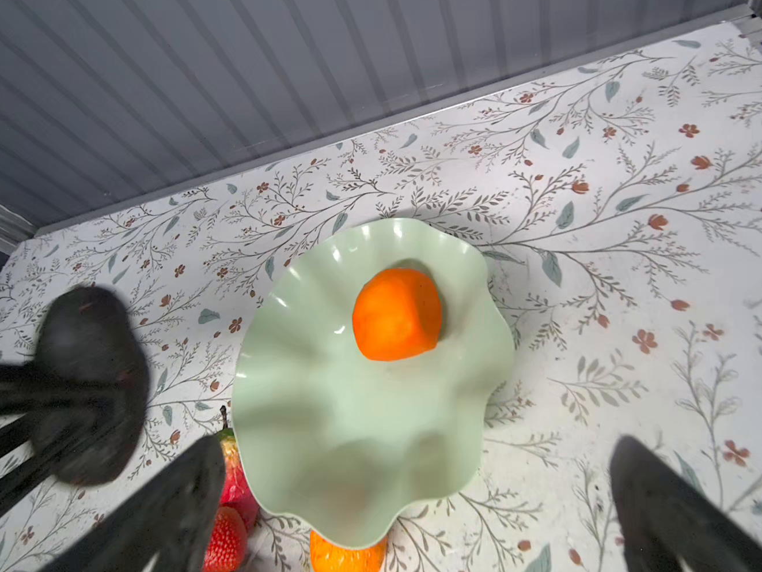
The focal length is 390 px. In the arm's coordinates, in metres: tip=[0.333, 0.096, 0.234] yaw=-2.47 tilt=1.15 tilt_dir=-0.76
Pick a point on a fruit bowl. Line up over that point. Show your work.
Fruit bowl: pixel (359, 434)
Going straight down, the gripper lands at: (514, 520)
Offset right in the picture ≈ -0.118 m
Offset up in the picture ≈ 0.058 m
Picture right, in the arm's axes = (cos(yaw), sin(yaw)) = (cos(-2.47), sin(-2.47)) = (-0.783, -0.622)
Picture up, in the arm's axes = (-sin(yaw), cos(yaw)) = (0.622, -0.783)
Move = offset right * picture right + offset up * picture up = -0.118 * (-0.783, -0.622) + 0.058 * (0.622, -0.783) = (0.128, 0.028) m
New position = tip + move = (0.333, 0.096) + (0.128, 0.028) = (0.461, 0.124) m
Distance to move = sqrt(0.128^2 + 0.028^2) = 0.131 m
Lined up before the move (within 0.02 m)? 0.131 >= 0.02, so no
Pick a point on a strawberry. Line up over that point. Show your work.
Strawberry: pixel (225, 554)
Going straight down, the gripper lands at: (514, 520)
Offset right in the picture ≈ -0.195 m
Offset up in the picture ≈ -0.015 m
Picture right, in the arm's axes = (cos(yaw), sin(yaw)) = (cos(-2.47), sin(-2.47)) = (-0.783, -0.622)
Picture up, in the arm's axes = (-sin(yaw), cos(yaw)) = (0.622, -0.783)
Move = offset right * picture right + offset up * picture up = -0.195 * (-0.783, -0.622) + (-0.015) * (0.622, -0.783) = (0.143, 0.133) m
New position = tip + move = (0.333, 0.096) + (0.143, 0.133) = (0.476, 0.229) m
Distance to move = sqrt(0.143^2 + 0.133^2) = 0.195 m
Lined up before the move (within 0.02 m)? 0.195 >= 0.02, so no
